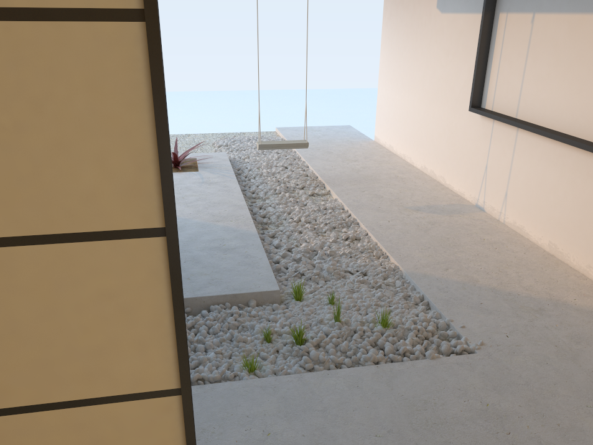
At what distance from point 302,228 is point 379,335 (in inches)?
64.5

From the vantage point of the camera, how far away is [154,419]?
0.82m

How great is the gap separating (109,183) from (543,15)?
3752 millimetres

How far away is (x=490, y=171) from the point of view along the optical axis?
14.5 ft

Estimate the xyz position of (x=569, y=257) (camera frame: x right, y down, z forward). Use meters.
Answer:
(1.75, 0.22, 3.53)

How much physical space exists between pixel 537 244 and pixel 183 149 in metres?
4.34

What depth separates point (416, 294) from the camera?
3194mm

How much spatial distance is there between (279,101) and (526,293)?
40.8 feet

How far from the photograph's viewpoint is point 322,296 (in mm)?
3132

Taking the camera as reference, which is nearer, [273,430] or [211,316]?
[273,430]

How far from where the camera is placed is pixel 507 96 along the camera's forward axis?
162 inches

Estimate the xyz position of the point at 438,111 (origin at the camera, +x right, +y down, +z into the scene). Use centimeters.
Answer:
(133, -103, 526)

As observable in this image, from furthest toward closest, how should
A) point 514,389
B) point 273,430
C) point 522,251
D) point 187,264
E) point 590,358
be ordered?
point 522,251 > point 187,264 > point 590,358 > point 514,389 > point 273,430

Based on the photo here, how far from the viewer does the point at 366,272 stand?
3472mm

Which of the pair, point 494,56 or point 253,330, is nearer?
point 253,330

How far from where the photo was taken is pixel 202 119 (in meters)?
12.3

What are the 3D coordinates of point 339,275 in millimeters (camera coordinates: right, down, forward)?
(266, 328, 3392)

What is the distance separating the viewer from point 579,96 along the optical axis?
133 inches

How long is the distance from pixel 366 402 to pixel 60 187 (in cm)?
183

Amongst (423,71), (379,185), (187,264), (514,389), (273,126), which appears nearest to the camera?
(514,389)

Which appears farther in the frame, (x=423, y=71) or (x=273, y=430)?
(x=423, y=71)

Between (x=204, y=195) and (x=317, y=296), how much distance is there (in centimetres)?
191

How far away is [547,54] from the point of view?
12.0 ft
